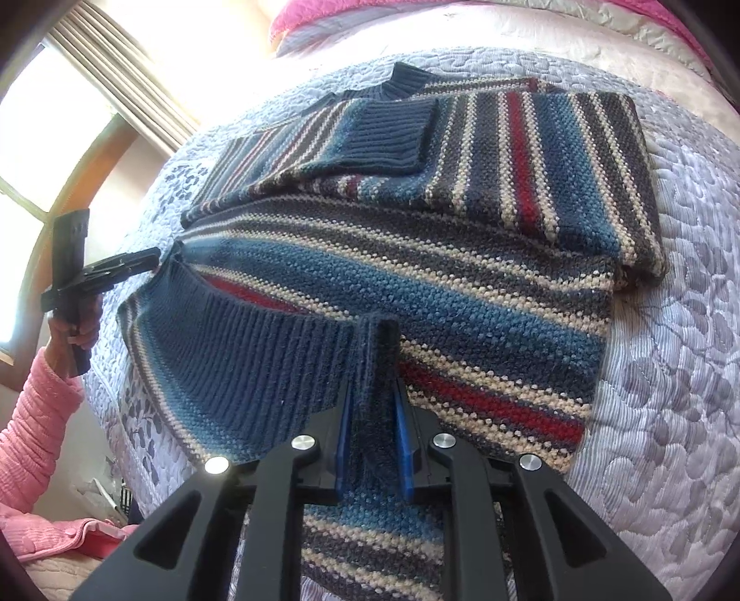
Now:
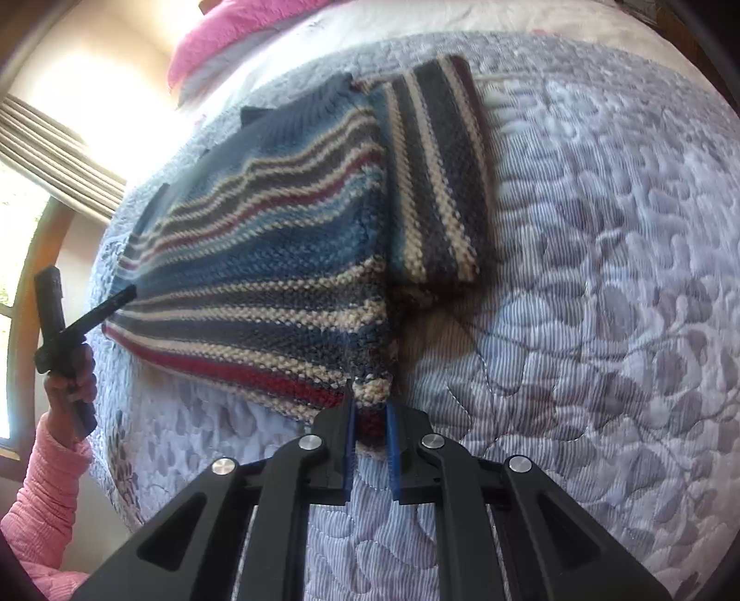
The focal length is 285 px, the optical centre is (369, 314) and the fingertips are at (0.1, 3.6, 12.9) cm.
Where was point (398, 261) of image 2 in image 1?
[616, 242]
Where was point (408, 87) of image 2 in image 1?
[594, 105]
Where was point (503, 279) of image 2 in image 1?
[664, 286]
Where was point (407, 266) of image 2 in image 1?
[622, 248]
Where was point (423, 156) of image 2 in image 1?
[617, 168]
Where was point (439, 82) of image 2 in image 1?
[620, 113]
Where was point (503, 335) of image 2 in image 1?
[670, 327]
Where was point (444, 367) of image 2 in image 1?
[630, 342]
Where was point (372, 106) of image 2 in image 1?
[557, 107]
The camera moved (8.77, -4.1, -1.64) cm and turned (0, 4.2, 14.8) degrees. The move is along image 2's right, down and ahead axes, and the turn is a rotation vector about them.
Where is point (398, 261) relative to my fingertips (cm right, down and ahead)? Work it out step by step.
Match in image 1: (616, 242)
Lens distortion: too large to triangulate
Estimated depth ≈ 12.1 cm
Right of the camera = (x − centre x) × depth / focal length = (398 − 369) × 12.1 / 285 = 1.2 cm
Down from the camera = (y − centre y) × depth / focal length = (261 − 314) × 12.1 / 285 = -2.3 cm
Offset = (right, down, depth) − fingertips = (1.2, -2.3, 12.1) − (0.1, 3.6, 12.9) = (1.1, -5.9, -0.8) cm
If I closed now, would that point be between the fingertips? no
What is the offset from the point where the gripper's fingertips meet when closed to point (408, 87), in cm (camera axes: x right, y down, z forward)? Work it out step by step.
Match in image 1: (594, 105)
Lens distortion: too large to triangulate
Estimated depth ≈ 14.2 cm
Right of the camera ≈ 2.6 cm
Down from the camera ≈ -15.0 cm
Offset = (right, down, depth) − fingertips = (2.6, -15.0, 14.2) − (0.1, 3.6, 12.9) = (2.5, -18.6, 1.3) cm
If I closed now, would that point be between the fingertips? no
